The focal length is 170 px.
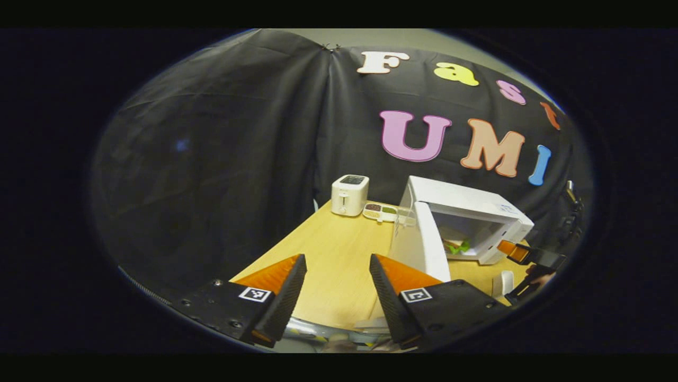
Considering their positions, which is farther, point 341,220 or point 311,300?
point 341,220

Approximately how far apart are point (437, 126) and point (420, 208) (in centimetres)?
54.3

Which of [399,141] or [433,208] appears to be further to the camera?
[399,141]

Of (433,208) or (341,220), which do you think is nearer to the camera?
(433,208)

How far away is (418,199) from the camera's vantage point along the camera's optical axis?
35.9 centimetres

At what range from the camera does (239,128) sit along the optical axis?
0.447 m

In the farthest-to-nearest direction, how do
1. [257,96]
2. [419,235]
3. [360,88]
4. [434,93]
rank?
[360,88] > [434,93] > [257,96] > [419,235]

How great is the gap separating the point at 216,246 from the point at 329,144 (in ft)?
2.371

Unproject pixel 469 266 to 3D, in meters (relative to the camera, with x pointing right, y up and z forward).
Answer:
(0.429, -0.269, 0.383)

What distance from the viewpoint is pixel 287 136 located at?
2.142ft

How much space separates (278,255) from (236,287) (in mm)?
393

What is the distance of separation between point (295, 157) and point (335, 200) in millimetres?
294

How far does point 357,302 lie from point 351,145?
0.728 metres

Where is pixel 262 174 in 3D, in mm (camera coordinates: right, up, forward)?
(-290, 85, 596)

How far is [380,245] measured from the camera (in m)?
0.520

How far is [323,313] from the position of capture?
0.269 m

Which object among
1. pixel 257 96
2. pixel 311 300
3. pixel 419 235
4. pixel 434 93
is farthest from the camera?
pixel 434 93

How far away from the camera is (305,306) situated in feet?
0.917

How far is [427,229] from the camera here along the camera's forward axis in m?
0.240

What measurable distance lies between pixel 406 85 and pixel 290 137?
0.607m

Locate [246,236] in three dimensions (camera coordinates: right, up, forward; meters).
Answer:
(-0.373, -0.195, 0.596)

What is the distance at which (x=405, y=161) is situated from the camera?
2.399 ft

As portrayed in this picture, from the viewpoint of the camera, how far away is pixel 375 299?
0.315m
